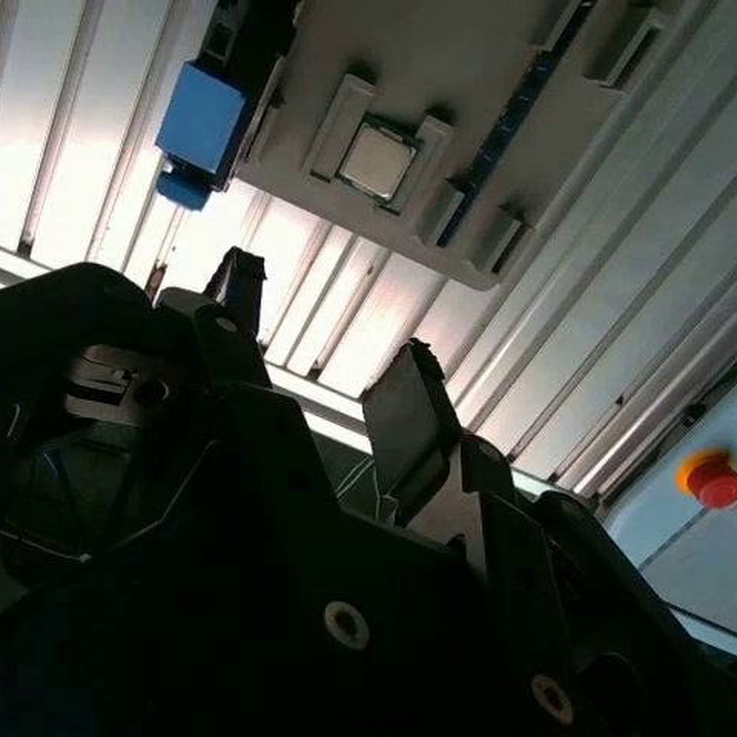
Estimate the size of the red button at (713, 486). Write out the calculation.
Physical size ≈ 3.7 cm
Edge pixels: (695, 453), (725, 508)
Size in pixels = √((725 − 695)² + (508 − 453)²) = 63 px
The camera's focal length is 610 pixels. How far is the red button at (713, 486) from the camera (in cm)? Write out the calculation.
Depth = focal length × physical size ÷ size in pixels = 610 × 3.7 ÷ 63 = 35.8 cm
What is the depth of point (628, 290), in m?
0.377
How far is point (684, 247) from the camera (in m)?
0.363
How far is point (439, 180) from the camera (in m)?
0.340
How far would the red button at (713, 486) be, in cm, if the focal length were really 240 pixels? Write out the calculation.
Depth = focal length × physical size ÷ size in pixels = 240 × 3.7 ÷ 63 = 14.1 cm
